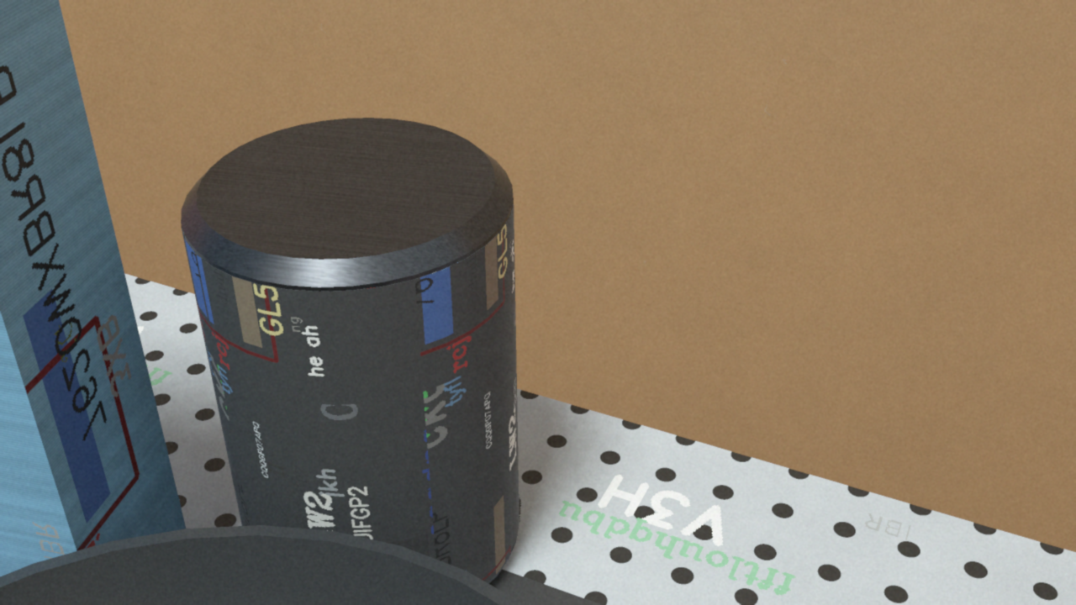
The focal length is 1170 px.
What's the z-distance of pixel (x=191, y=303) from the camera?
Depth: 41.7 cm.
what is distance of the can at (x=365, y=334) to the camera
About 24.0 cm from the camera.
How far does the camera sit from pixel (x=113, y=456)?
Close to 25.7 cm.
